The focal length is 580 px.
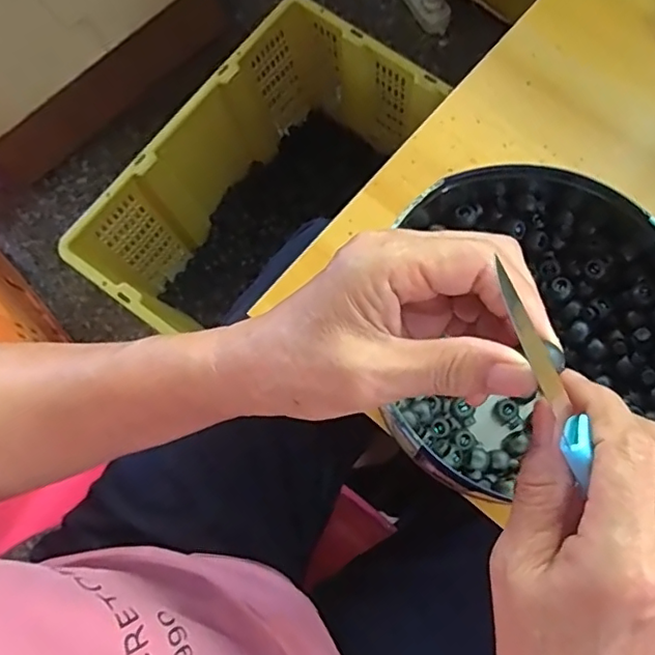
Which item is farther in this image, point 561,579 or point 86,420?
point 86,420

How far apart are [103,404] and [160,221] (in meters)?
0.640

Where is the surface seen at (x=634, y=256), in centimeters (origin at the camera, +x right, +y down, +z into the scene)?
(19.0, -4.4, 34.2)

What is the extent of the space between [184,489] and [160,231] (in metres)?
0.504

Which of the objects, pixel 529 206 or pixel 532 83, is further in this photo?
pixel 532 83

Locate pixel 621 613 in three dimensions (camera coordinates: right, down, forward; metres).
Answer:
(0.095, 0.093, 0.174)

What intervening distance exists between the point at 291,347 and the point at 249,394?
0.030 metres

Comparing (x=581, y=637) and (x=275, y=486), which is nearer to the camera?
(x=581, y=637)

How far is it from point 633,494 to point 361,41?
75.4 cm

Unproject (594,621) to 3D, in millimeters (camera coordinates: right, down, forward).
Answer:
(88, 97, 178)

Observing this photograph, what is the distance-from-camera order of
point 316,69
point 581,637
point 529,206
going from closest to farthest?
1. point 581,637
2. point 529,206
3. point 316,69

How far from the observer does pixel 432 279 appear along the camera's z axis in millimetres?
213

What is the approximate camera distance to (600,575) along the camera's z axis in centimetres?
17.8

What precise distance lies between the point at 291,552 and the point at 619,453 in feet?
1.306

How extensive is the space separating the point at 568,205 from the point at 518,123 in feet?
0.297

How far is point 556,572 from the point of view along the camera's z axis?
191 millimetres

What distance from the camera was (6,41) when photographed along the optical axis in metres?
0.838

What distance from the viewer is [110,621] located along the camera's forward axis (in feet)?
0.803

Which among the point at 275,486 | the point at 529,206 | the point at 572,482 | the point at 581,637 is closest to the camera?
the point at 581,637

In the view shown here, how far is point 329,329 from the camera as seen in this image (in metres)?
0.221

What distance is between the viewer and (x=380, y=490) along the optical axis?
2.757 feet

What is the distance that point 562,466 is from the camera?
203 millimetres

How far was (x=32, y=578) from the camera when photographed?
23.8 cm
